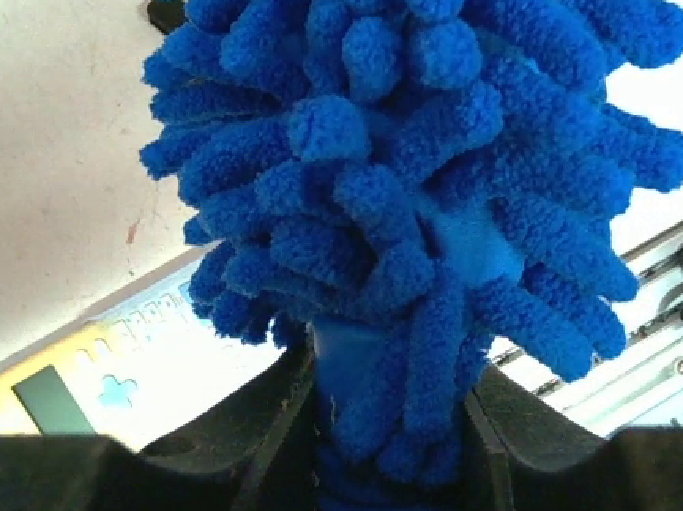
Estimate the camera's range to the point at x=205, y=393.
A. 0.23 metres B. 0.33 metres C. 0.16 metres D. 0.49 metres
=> B.
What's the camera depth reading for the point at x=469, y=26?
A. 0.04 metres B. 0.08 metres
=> B.
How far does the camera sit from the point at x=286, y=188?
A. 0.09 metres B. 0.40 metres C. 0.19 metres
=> A.
